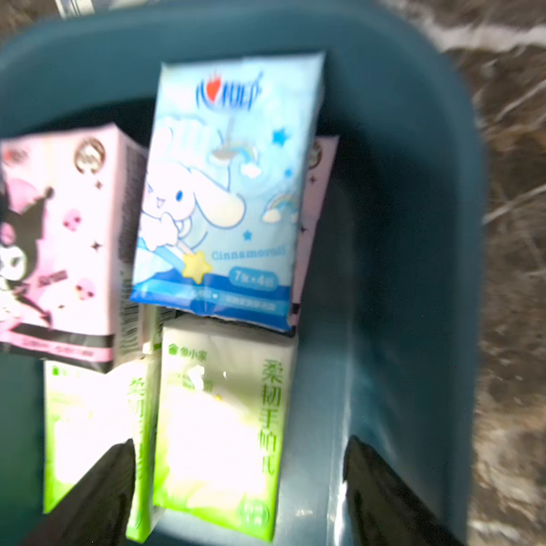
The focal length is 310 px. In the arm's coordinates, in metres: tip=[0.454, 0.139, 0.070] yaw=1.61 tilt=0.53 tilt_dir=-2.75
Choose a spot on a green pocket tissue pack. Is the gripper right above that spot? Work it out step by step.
Green pocket tissue pack: pixel (226, 365)
Going straight down, the gripper lands at: (249, 424)
Offset right in the picture ≈ -0.008 m
Offset up in the picture ≈ 0.020 m
Picture right, in the arm's axes = (cos(yaw), sin(yaw)) = (cos(1.61), sin(1.61)) = (-0.039, 0.999)
Picture up, in the arm's axes = (-sin(yaw), cos(yaw)) = (-0.999, -0.039)
Move = offset right · picture right + offset up · picture up = -0.008 · (-0.039, 0.999) + 0.020 · (-0.999, -0.039) = (-0.020, -0.009) m
Goal = tip + move = (0.454, 0.139) + (-0.020, -0.009) = (0.434, 0.130) m
Length of the move = √((-0.020)² + (-0.009)²) = 0.022 m
Lined up (within 0.02 m)? 0.022 ≥ 0.02, so no
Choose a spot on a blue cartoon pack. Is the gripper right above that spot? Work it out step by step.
Blue cartoon pack: pixel (235, 110)
Going straight down, the gripper lands at: (249, 424)
Offset right in the picture ≈ 0.001 m
Offset up in the picture ≈ 0.098 m
Picture right, in the arm's axes = (cos(yaw), sin(yaw)) = (cos(1.61), sin(1.61)) = (-0.039, 0.999)
Picture up, in the arm's axes = (-sin(yaw), cos(yaw)) = (-0.999, -0.039)
Move = offset right · picture right + offset up · picture up = 0.001 · (-0.039, 0.999) + 0.098 · (-0.999, -0.039) = (-0.098, -0.003) m
Goal = tip + move = (0.454, 0.139) + (-0.098, -0.003) = (0.356, 0.136) m
Length of the move = √((-0.098)² + (-0.003)²) = 0.098 m
Lined up (within 0.02 m)? 0.098 ≥ 0.02, so no
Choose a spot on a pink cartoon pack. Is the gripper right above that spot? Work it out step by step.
Pink cartoon pack: pixel (65, 315)
Going straight down, the gripper lands at: (249, 424)
Offset right in the picture ≈ -0.057 m
Offset up in the picture ≈ 0.039 m
Picture right, in the arm's axes = (cos(yaw), sin(yaw)) = (cos(1.61), sin(1.61)) = (-0.039, 0.999)
Picture up, in the arm's axes = (-sin(yaw), cos(yaw)) = (-0.999, -0.039)
Move = offset right · picture right + offset up · picture up = -0.057 · (-0.039, 0.999) + 0.039 · (-0.999, -0.039) = (-0.037, -0.058) m
Goal = tip + move = (0.454, 0.139) + (-0.037, -0.058) = (0.417, 0.081) m
Length of the move = √((-0.037)² + (-0.058)²) = 0.069 m
Lined up (within 0.02 m)? 0.069 ≥ 0.02, so no
